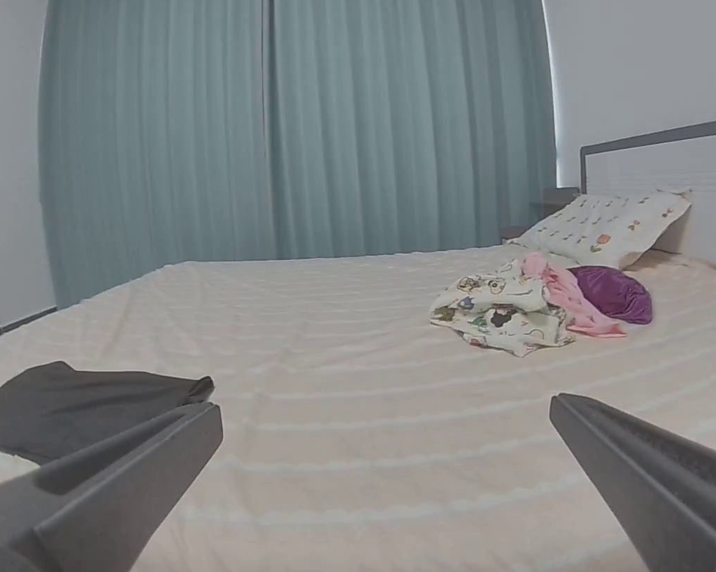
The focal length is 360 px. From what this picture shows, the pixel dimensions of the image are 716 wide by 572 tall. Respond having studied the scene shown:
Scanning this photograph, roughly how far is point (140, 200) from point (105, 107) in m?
0.662

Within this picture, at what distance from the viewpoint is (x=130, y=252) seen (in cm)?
208.6

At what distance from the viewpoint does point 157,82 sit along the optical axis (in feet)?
5.890

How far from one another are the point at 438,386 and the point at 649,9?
59.00 inches

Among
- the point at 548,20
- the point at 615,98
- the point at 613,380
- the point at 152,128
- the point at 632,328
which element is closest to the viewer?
the point at 613,380

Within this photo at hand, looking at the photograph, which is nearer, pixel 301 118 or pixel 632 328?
pixel 632 328

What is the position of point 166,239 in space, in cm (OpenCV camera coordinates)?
(-116.3, -25.4, 205.0)

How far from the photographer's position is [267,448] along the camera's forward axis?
0.416 m

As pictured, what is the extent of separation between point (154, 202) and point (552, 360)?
2203mm

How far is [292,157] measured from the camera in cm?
188.4

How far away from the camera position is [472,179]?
1.881 m

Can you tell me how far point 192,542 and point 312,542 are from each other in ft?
0.358

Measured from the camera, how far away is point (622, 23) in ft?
3.278

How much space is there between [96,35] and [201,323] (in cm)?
232.2

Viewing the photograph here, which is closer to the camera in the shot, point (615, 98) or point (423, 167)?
point (615, 98)

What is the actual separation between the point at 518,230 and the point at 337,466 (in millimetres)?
1836

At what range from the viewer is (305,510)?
0.321 m

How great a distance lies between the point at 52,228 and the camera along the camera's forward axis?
2.069m

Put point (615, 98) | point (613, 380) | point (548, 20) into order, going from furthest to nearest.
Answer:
point (548, 20), point (615, 98), point (613, 380)

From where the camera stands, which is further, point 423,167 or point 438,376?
point 423,167

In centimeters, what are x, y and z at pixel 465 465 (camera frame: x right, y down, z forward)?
(11.1, 19.3, 36.3)

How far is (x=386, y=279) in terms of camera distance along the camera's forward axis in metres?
1.202

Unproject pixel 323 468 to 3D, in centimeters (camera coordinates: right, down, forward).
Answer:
(-3.8, 19.8, 37.9)
